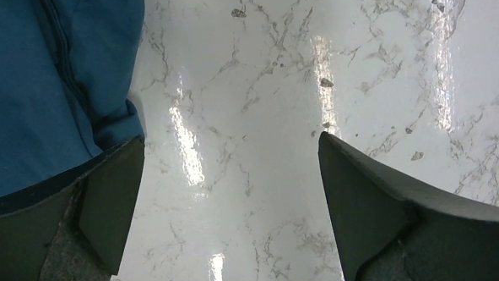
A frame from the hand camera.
the cloth at (51, 1) offset from the gripper tips along pointing direction = 3.8 inches
the cloth at (51, 1) L/R of the jaws = left
